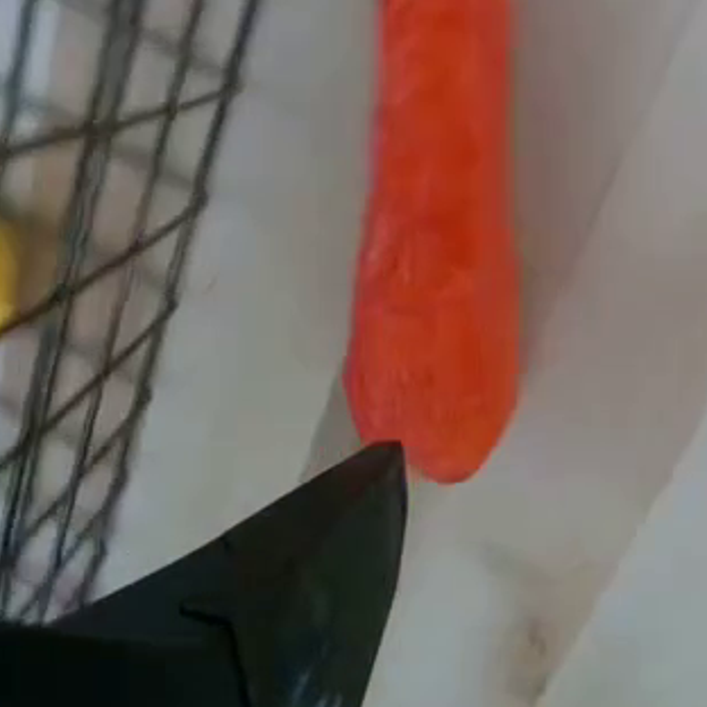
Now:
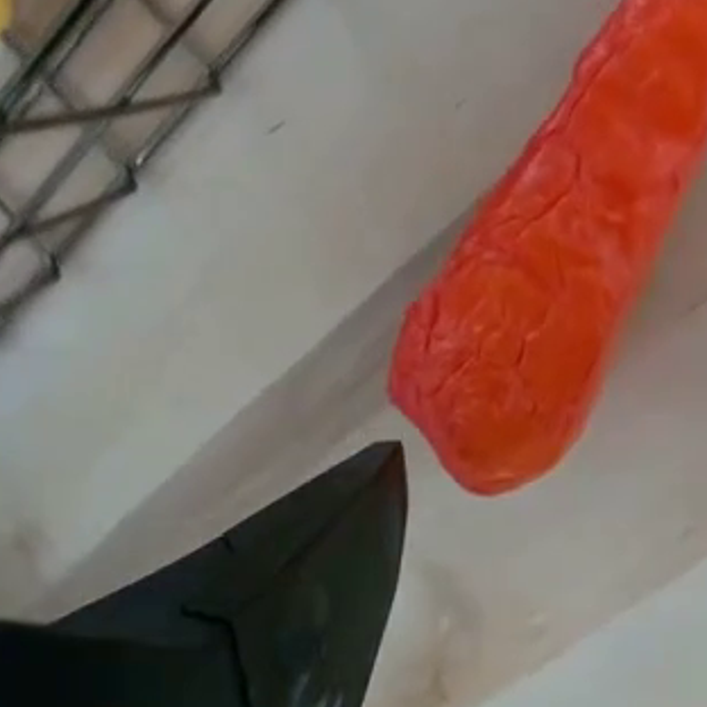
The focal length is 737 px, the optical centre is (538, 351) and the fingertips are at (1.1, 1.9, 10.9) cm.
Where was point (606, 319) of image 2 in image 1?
[476, 318]
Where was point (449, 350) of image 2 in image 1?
[382, 391]
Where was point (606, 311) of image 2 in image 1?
[473, 312]
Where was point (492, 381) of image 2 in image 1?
[421, 399]
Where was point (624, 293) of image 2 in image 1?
[479, 294]
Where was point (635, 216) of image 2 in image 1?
[463, 236]
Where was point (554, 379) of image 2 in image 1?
[461, 382]
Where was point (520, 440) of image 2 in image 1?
[458, 436]
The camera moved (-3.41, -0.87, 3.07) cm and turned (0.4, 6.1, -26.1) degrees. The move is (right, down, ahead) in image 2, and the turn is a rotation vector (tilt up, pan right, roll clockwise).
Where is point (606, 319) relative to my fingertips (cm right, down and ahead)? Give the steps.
Match in image 1: (476, 318)
Lens distortion: small
Corrected for the turn = (476, 318) rotated by (-0.4, -6.1, 26.1) degrees = (419, 281)
Parallax in x = 419 - 606 = -187 px
Pixels from centre = 419 - 538 = -119 px
Depth = (focal length * move right - pixels from centre * move ahead) / parallax = (737 * (-3.41) - (-119) * 3.07) / (-187) = (-2513.17 - (-365.33)) / (-187) = -2147.84 / (-187) = 11.5 cm
Right of the camera = (x - centre x) * depth / focal length = (606 - 538) * 11.5 / 737 = 1.1 cm
Down from the camera = (y - centre y) * depth / focal length = (319 - 351) * 11.5 / 737 = -0.5 cm
Offset = (right, down, depth) - fingertips = (1.1, -0.5, 11.5) - (1.1, 1.9, 10.9) = (0.0, -2.4, 0.6) cm
If I closed now, would that point be between the fingertips? no
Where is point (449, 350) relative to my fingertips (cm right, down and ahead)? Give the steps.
Match in image 1: (382, 391)
Lens distortion: small
Corrected for the turn = (382, 391) rotated by (-0.4, -6.1, 26.1) degrees = (298, 304)
Parallax in x = 298 - 449 = -151 px
Pixels from centre = 298 - 538 = -240 px
Depth = (focal length * move right - pixels from centre * move ahead) / parallax = (737 * (-3.41) - (-240) * 3.07) / (-151) = (-2513.17 - (-736.8)) / (-151) = -1776.37 / (-151) = 11.8 cm
Right of the camera = (x - centre x) * depth / focal length = (449 - 538) * 11.8 / 737 = -1.4 cm
Down from the camera = (y - centre y) * depth / focal length = (350 - 351) * 11.8 / 737 = 0.0 cm
Offset = (right, down, depth) - fingertips = (-1.4, 0.0, 11.8) - (1.1, 1.9, 10.9) = (-2.5, -1.9, 0.9) cm
If I closed now, would that point be between the fingertips? maybe
